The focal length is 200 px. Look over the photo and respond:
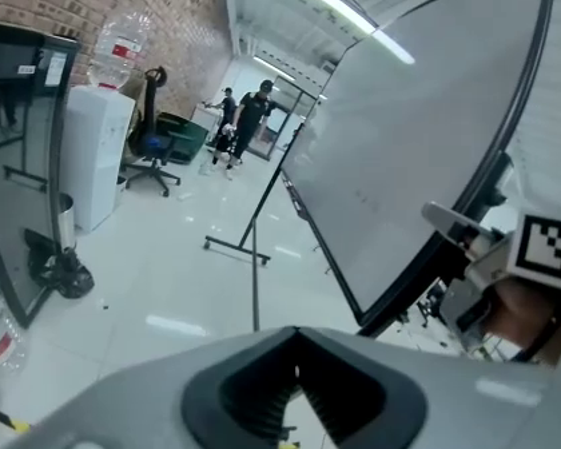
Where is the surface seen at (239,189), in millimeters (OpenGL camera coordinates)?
(-544, 475, -2645)

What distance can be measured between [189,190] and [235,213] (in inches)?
21.27

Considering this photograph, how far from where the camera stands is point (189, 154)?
163.3 centimetres

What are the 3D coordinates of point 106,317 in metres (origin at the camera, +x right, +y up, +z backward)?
(-0.746, -0.394, -0.656)

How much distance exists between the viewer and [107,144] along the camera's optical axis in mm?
810

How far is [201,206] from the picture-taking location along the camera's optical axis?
1.81 meters

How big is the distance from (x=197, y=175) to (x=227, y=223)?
1008 millimetres

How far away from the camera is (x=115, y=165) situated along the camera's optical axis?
979 millimetres

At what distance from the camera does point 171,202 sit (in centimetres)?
162.4

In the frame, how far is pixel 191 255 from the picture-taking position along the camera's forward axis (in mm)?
1244

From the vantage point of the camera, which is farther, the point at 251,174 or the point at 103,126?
the point at 251,174

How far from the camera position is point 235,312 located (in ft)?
3.48

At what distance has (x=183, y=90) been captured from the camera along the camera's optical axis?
7.680 ft

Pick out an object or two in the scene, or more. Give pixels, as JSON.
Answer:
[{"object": "board", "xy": [414, 143]}]

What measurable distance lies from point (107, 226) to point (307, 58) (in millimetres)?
4007

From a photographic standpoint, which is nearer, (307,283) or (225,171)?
(307,283)

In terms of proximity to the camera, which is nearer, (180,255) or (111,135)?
(111,135)

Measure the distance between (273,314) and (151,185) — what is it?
1560 millimetres
